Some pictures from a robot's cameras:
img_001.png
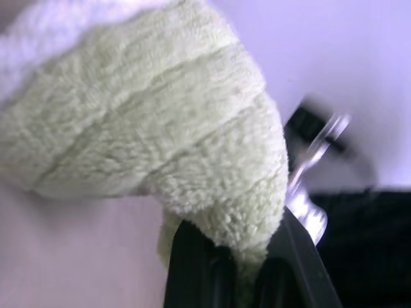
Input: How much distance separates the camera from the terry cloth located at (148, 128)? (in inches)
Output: 2
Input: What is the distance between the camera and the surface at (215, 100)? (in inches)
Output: 2
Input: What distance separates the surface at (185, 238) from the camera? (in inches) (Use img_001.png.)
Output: 2
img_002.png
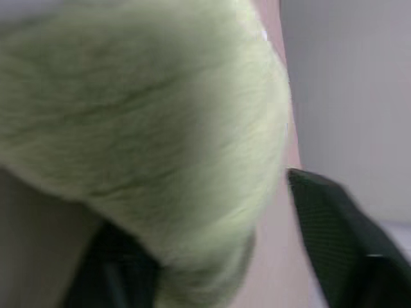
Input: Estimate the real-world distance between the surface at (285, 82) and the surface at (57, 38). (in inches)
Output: 3
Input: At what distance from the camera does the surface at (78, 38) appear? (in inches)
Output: 3
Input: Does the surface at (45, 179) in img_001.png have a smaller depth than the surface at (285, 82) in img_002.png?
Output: yes
